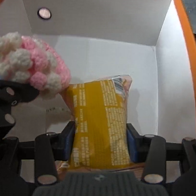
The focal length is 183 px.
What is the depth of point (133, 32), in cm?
26.2
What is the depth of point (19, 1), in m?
0.218
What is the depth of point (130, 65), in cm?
26.5
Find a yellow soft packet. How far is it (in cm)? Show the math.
Pixel: (101, 115)
Endpoints: (75, 124), (126, 122)
Size in the image = sqrt((126 - 75)^2 + (124 - 122)^2) = 51 px
Real size ≈ 3.6 cm
Distance from the camera = focal length * real size / size in the image = 183 * 3.6 / 51 = 12.9 cm
